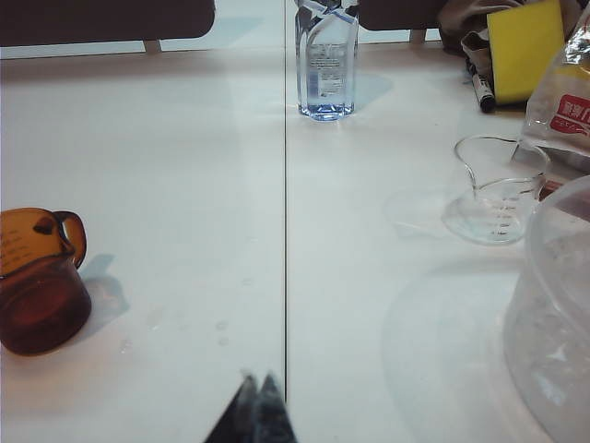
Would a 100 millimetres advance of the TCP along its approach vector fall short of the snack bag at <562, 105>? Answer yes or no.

yes

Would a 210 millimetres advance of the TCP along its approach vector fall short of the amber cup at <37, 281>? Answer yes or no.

no

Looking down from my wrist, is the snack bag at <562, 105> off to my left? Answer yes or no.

no

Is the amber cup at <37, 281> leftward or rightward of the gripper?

left

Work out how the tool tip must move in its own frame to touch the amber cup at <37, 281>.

left: 127 millimetres; down: 57 millimetres; forward: 101 millimetres

